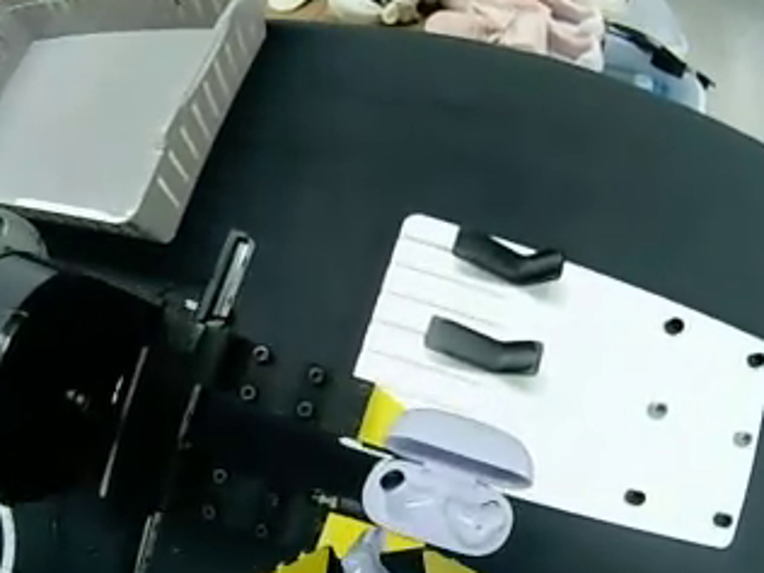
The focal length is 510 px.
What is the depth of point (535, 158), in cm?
34.8
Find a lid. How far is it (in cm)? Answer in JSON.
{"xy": [429, 436], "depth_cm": 15.3}
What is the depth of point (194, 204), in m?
0.36
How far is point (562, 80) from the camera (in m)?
0.36
